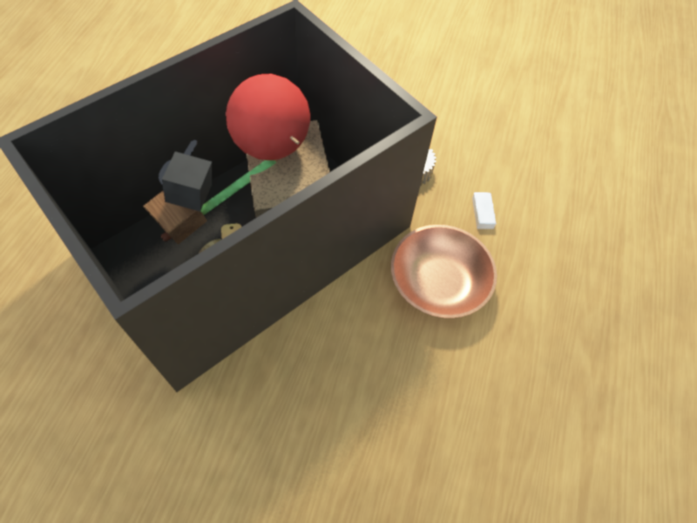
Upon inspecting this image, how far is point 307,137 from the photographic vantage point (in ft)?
1.84

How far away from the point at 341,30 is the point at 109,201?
1.382 ft

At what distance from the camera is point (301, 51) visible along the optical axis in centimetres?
56.3

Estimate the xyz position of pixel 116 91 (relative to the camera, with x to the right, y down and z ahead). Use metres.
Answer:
(-0.199, -0.145, 0.461)

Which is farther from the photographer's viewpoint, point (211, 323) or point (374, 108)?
point (374, 108)

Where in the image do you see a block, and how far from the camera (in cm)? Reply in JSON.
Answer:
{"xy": [187, 181], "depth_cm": 45.8}

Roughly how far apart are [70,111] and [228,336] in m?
0.23

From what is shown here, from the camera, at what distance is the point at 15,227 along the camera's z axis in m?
0.59

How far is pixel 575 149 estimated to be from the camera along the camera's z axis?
67.3 cm

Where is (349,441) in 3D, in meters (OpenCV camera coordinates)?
(0.001, 0.163, 0.488)

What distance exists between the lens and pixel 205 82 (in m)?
0.52

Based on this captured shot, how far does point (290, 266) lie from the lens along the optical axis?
475 mm

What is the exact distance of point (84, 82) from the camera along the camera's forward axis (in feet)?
2.30

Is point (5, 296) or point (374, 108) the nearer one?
point (374, 108)

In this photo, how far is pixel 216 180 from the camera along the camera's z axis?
24.59 inches

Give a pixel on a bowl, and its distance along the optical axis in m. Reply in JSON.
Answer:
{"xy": [443, 271], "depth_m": 0.574}

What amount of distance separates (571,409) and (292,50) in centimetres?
45.4

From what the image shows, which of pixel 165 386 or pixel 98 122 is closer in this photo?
pixel 98 122

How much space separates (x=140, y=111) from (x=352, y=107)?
0.20 m
